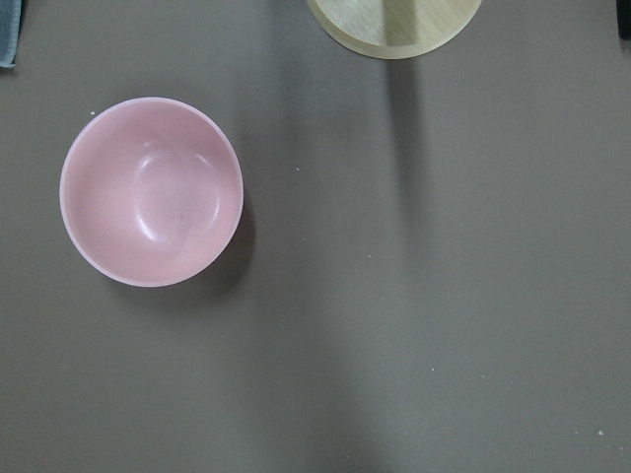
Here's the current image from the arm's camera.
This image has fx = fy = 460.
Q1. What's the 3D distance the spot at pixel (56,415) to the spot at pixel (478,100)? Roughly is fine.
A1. 44 cm

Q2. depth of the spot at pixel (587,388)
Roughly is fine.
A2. 35 cm

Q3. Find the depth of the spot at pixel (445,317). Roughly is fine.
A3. 36 cm

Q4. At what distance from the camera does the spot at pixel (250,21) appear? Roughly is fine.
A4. 38 cm

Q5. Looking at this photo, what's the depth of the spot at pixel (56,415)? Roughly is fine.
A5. 39 cm

